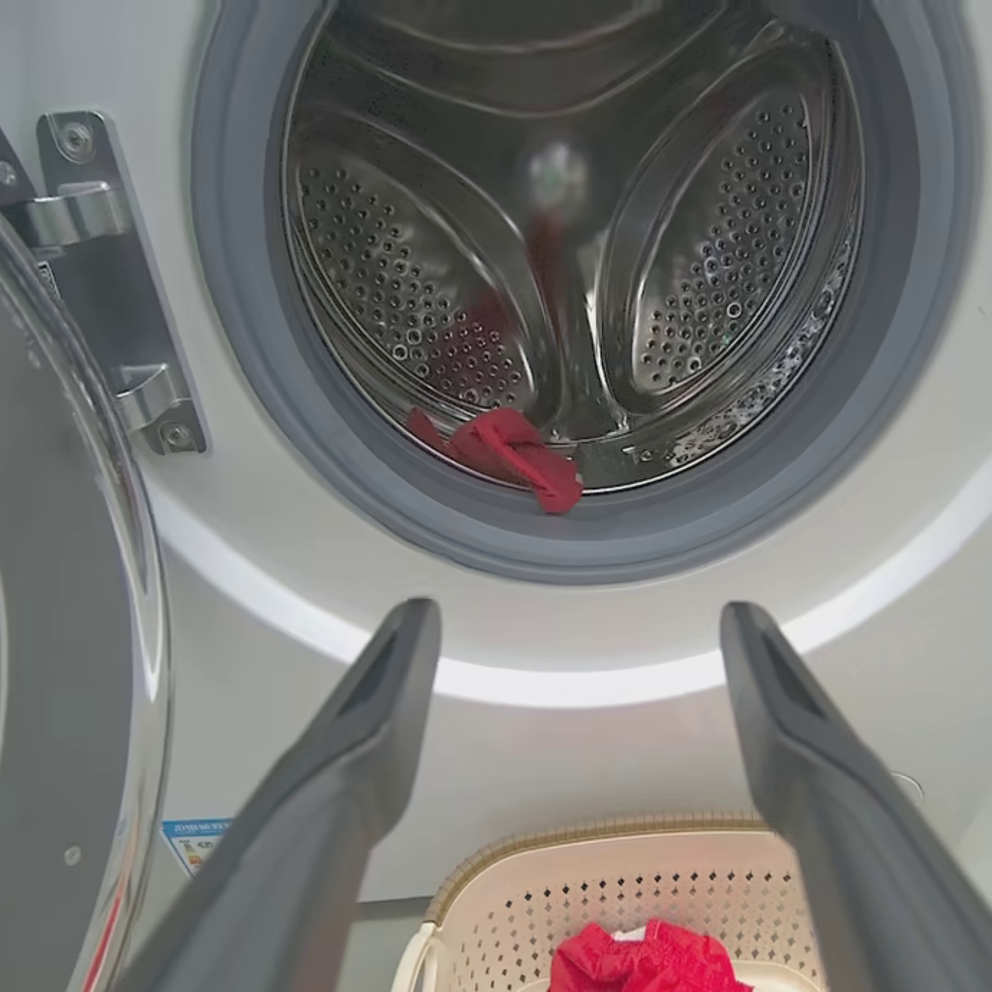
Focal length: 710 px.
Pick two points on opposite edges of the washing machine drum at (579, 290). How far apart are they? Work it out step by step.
True span ≈ 30.8 cm
Edge pixels: (212, 290), (948, 290)
Span in pixels = 948 - 212 = 736 px
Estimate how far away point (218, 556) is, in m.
0.336
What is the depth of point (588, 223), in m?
0.622
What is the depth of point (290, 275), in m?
0.304
